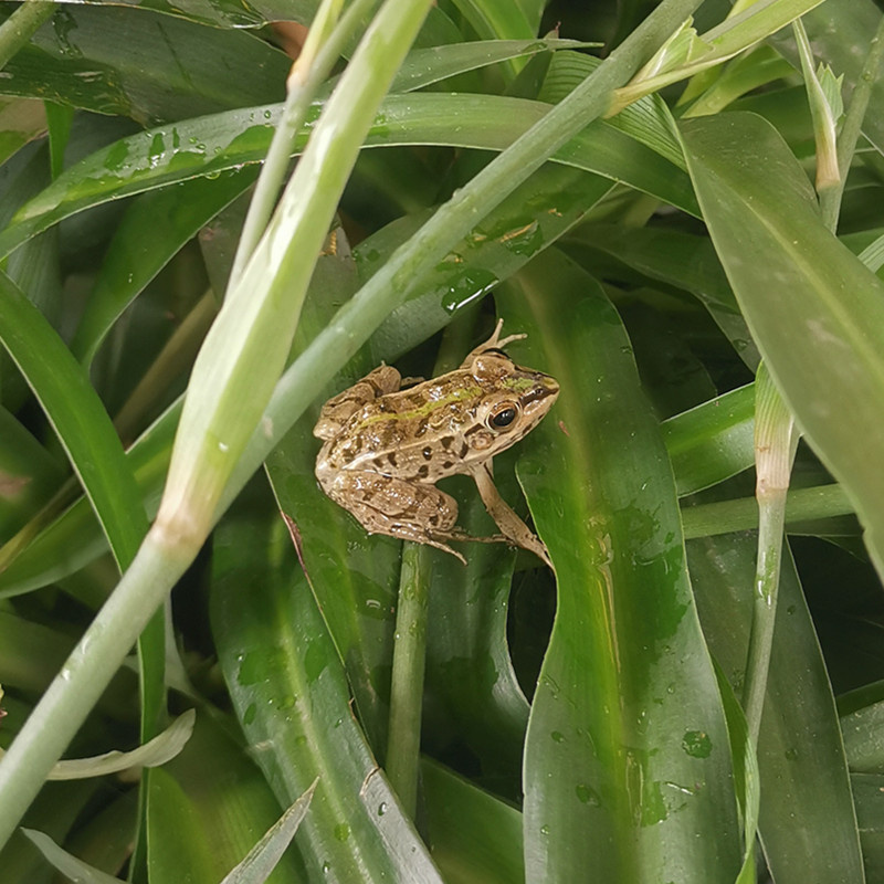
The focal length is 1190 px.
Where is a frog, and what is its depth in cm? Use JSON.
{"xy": [432, 445], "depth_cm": 19.8}
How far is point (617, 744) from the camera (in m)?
0.155
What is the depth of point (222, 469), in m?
0.115
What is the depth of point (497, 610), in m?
0.176
